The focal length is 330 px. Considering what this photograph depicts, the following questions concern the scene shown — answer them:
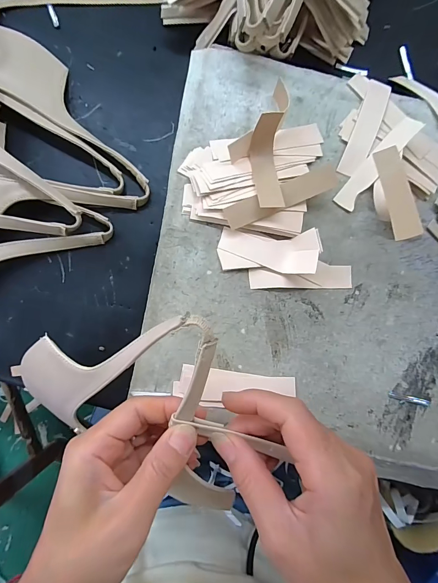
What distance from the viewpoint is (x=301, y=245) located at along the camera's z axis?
0.821 feet

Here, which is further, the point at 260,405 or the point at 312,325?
the point at 312,325

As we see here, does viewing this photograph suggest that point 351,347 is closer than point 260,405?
No

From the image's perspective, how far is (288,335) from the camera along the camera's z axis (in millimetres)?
257

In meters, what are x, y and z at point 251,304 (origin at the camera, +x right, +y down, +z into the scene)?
(0.025, 0.011, 0.256)

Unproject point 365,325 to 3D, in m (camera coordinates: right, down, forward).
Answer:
(0.118, 0.028, 0.264)

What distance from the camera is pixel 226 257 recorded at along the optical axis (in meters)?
0.256

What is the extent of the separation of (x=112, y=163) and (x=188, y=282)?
0.390 feet

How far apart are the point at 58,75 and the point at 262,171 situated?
186mm

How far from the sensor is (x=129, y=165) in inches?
10.78

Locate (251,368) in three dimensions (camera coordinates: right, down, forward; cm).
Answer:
(2.5, 6.1, 25.2)

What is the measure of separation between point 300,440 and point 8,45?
1.158 ft

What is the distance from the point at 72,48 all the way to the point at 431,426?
43.4 centimetres

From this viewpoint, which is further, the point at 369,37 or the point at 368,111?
the point at 369,37

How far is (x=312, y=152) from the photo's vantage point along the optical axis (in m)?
0.271

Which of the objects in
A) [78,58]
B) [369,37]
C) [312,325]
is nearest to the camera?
[312,325]

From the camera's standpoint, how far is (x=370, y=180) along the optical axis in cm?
26.9

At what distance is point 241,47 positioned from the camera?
264 mm

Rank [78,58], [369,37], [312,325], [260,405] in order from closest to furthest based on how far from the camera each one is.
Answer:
[260,405]
[312,325]
[78,58]
[369,37]

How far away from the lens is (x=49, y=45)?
0.284 metres

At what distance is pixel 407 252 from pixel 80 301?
0.273 metres

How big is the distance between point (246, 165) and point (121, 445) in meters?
0.212

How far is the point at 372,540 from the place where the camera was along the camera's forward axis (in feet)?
0.468
